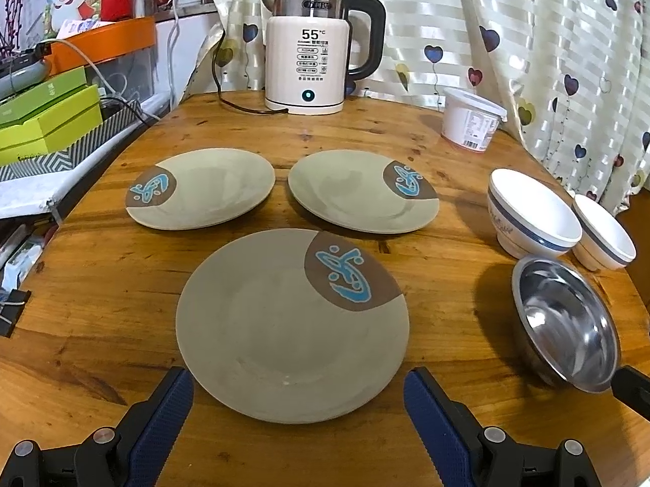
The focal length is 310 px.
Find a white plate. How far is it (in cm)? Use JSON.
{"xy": [293, 326], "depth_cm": 20.0}
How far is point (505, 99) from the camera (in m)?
0.486
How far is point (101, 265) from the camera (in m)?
0.235
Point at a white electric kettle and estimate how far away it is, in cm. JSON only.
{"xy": [307, 28], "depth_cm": 35.3}
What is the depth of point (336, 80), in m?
0.440
